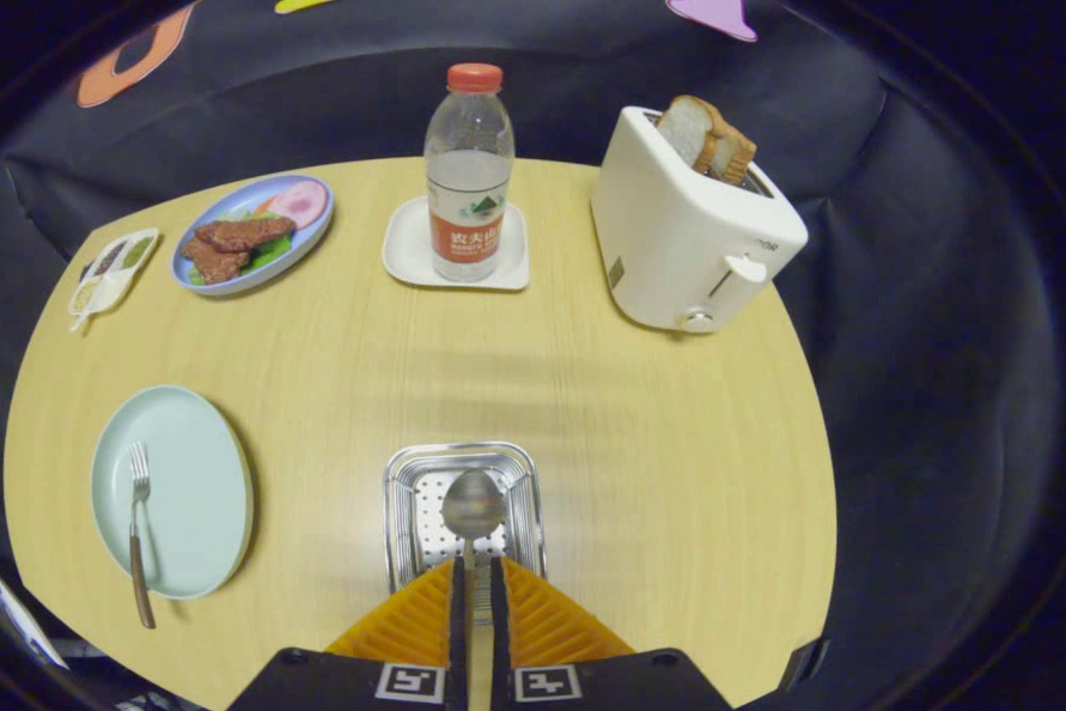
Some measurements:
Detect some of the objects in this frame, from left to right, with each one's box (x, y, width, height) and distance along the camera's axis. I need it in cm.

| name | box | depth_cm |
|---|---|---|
| light green plate | [91, 385, 161, 215] | 23.2 |
| blue oval plate | [171, 174, 163, 123] | 35.7 |
| brown cooked meat | [191, 244, 60, 41] | 30.1 |
| brown cooked meat | [195, 217, 102, 37] | 30.9 |
| white sectioned tray | [382, 196, 148, 95] | 34.7 |
| silver metal tray | [384, 442, 162, 182] | 25.4 |
| plastic water bottle | [425, 63, 89, 219] | 18.3 |
| white toaster | [591, 107, 217, 226] | 22.1 |

